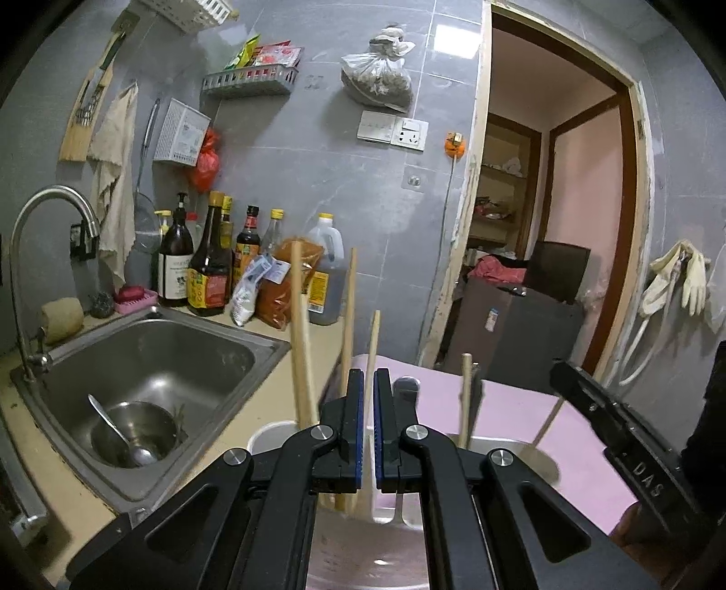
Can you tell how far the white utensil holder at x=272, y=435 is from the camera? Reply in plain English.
That's 14.2 cm.
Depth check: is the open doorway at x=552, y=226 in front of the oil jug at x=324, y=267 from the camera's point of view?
No.
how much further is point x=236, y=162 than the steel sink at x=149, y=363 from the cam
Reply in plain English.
By about 19.6 cm.
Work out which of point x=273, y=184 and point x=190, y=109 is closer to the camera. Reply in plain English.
Point x=190, y=109 is closer.
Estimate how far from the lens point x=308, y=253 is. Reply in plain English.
Looks like 59.9 cm.
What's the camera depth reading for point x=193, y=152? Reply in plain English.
That's 51.9 cm.
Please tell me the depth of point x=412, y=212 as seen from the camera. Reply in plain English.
Its depth is about 65.8 cm.
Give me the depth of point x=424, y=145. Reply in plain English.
It's 60.6 cm away.
